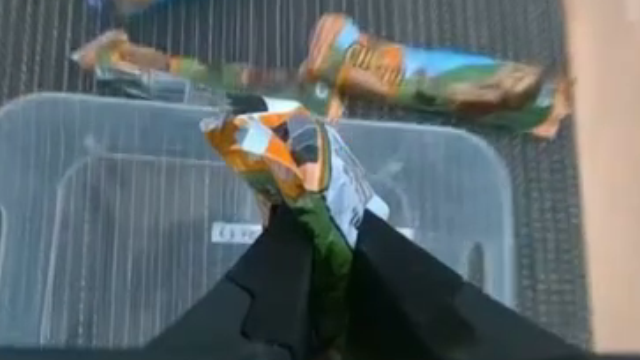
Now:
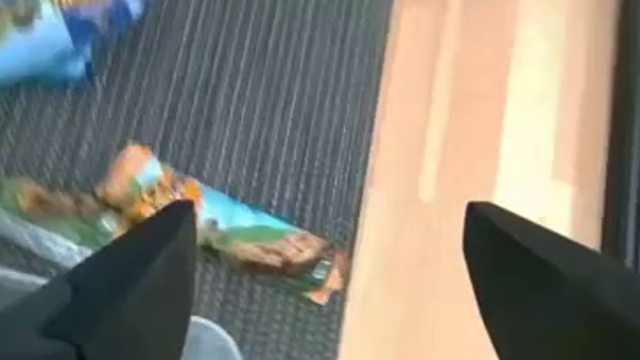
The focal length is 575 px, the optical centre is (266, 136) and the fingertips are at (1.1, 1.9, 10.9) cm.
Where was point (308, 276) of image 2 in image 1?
[532, 106]
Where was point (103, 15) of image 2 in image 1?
out of view
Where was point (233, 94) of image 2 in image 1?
out of view
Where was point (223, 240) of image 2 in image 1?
[435, 86]
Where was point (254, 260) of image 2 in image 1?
[472, 99]
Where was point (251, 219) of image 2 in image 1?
[459, 61]
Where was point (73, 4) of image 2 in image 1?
out of view
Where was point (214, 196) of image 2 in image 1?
[414, 50]
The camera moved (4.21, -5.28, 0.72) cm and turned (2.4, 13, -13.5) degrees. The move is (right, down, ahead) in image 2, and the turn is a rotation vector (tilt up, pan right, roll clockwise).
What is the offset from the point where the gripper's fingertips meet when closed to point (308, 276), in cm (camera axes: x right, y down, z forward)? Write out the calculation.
Match in image 1: (532, 106)
Lens distortion: small
Corrected for the turn = (532, 106) rotated by (-2.4, -13, 13.5) degrees = (385, 175)
Disparity in y = 175 - 276 = -101 px
Pixels from centre = 175 - 136 = 39 px
Depth = (focal length * move down - pixels from centre * move ahead) / disparity = (575 * (-5.28) - 39 * 0.72) / (-101) = (-3036 - 28.08) / (-101) = -3064.08 / (-101) = 30.3 cm
Right of the camera = (x - centre x) * depth / focal length = (308 - 266) * 30.3 / 575 = 2.2 cm
Down from the camera = (y - centre y) * depth / focal length = (276 - 136) * 30.3 / 575 = 7.4 cm
Offset = (right, down, depth) - fingertips = (2.2, 7.4, 30.3) - (1.1, 1.9, 10.9) = (1.1, 5.5, 19.4) cm
Between the fingers? no
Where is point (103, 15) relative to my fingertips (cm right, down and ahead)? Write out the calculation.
Match in image 1: out of view, so can't triangulate
Depth: about 26.9 cm
Right of the camera = (x - centre x) * depth / focal length = (103 - 266) * 26.9 / 575 = -7.6 cm
Down from the camera = (y - centre y) * depth / focal length = (15 - 136) * 26.9 / 575 = -5.7 cm
Offset = (right, down, depth) - fingertips = (-7.6, -5.7, 26.9) - (1.1, 1.9, 10.9) = (-8.7, -7.6, 16.0) cm
Between the fingers? no
